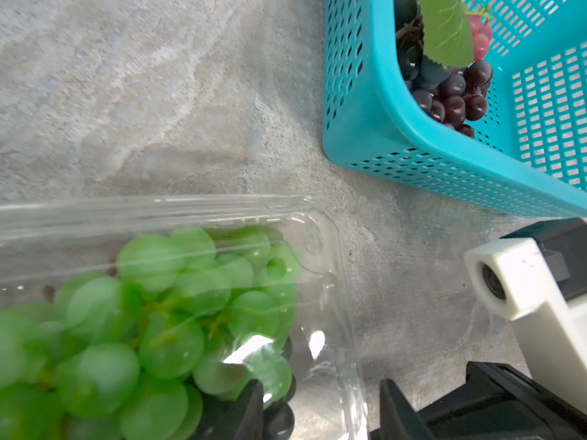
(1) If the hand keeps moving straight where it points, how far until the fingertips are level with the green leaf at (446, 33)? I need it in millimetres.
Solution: 108 mm
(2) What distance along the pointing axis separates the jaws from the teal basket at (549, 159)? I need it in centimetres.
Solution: 26.8 cm
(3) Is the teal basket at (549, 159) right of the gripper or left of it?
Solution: right
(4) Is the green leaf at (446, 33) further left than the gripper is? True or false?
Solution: false
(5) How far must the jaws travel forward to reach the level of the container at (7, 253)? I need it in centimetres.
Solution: 4.3 cm
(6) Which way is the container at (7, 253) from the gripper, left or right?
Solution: left
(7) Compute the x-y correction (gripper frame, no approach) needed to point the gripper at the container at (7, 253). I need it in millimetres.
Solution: left: 138 mm, up: 25 mm
